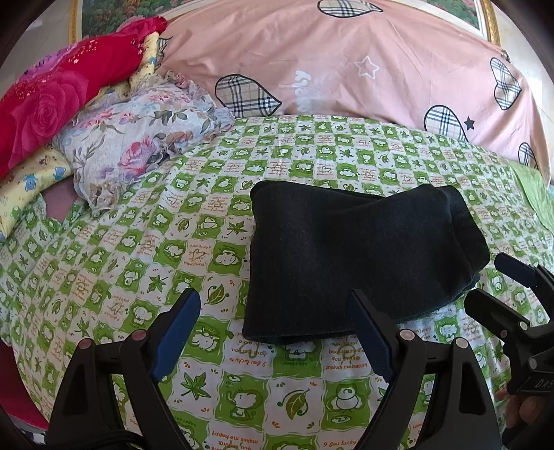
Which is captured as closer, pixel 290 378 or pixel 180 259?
pixel 290 378

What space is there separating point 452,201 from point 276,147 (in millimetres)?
323

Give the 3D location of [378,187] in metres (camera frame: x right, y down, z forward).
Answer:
(0.178, -0.077, 0.324)

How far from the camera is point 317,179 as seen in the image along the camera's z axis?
339 millimetres

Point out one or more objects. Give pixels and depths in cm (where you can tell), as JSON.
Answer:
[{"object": "floral pillow", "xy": [139, 138], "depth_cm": 35.4}, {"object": "large pink pillow", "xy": [346, 62], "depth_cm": 36.3}, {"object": "black pants", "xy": [353, 256], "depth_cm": 16.5}, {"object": "yellow cloth", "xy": [30, 176]}, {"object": "red rose-print cloth", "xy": [58, 94]}]

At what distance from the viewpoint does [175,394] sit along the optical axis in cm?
12.8

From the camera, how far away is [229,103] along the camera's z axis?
0.471m

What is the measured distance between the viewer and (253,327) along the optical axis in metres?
0.139

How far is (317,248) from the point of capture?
173 millimetres

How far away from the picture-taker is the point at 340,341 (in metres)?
0.163

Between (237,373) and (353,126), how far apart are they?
50.2 cm

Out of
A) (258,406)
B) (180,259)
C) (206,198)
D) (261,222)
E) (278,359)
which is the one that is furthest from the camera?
(206,198)

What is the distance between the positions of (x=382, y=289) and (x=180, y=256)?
222 millimetres

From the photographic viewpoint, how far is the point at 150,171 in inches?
14.89

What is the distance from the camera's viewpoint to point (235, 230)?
272 mm

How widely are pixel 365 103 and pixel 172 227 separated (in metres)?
0.499

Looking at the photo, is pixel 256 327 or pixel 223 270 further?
pixel 223 270

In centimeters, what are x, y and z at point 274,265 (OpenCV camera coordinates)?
(0.1, 2.4, 16.1)
